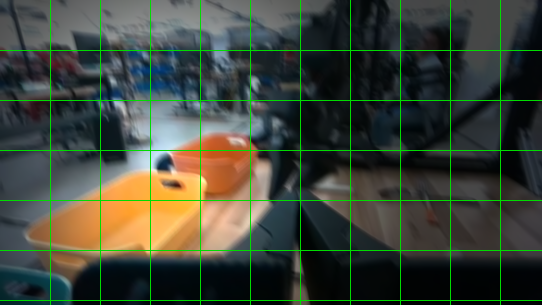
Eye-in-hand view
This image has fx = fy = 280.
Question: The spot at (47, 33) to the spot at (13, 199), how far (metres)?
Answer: About 2.7 m, straight-line.

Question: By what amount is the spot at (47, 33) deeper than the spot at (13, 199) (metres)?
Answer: Approximately 1.4 m.

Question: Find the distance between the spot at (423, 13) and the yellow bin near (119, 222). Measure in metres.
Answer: It's about 5.1 m.

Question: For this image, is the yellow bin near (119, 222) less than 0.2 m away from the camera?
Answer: No.

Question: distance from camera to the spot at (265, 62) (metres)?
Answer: Maybe 4.9 m.

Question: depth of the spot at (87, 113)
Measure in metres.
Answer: The camera is 3.2 m from the spot at (87, 113).

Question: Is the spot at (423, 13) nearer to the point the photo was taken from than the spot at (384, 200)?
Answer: No.

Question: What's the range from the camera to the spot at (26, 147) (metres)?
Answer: About 3.1 m.

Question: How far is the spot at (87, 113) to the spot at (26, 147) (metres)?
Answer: Roughly 0.8 m.

